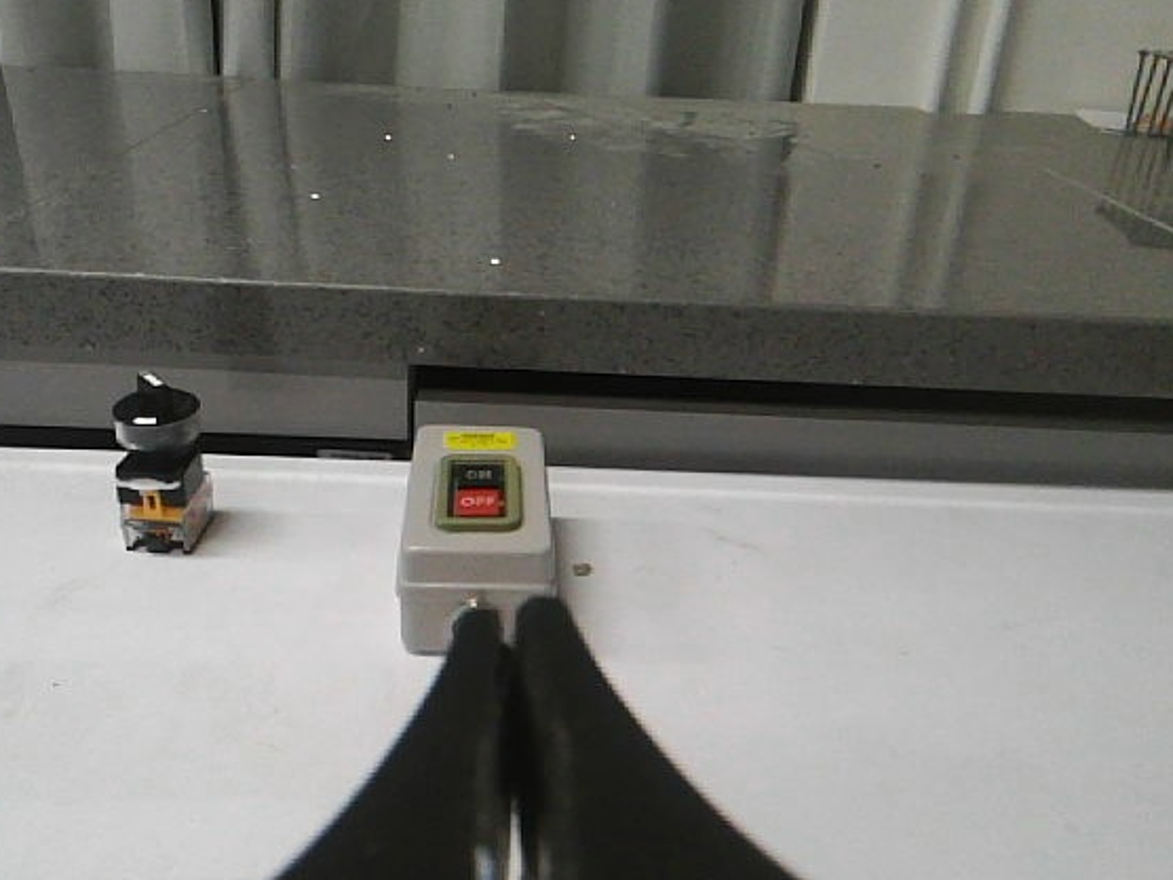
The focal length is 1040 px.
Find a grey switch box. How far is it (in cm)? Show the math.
Location: (475, 520)
Edges: (401, 540), (551, 540)
Apparent size = 551 − 401 = 150 px
Physical size ≈ 5.6 cm
Depth = focal length × physical size / apparent size = 1040 × 5.6 / 150 = 38.8 cm
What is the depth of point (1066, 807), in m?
0.345
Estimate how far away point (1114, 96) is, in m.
1.070
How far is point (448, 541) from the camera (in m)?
0.384
